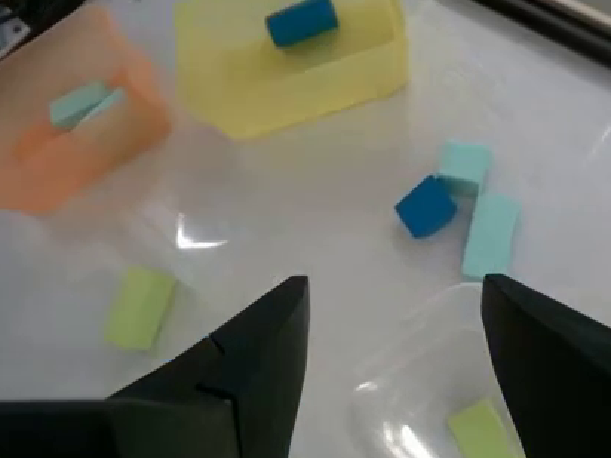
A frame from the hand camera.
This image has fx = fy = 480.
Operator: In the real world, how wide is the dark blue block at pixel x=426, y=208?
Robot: Around 37 mm
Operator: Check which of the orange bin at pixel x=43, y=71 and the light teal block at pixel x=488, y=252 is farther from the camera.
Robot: The orange bin
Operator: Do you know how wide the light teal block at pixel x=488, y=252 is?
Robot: Around 29 mm
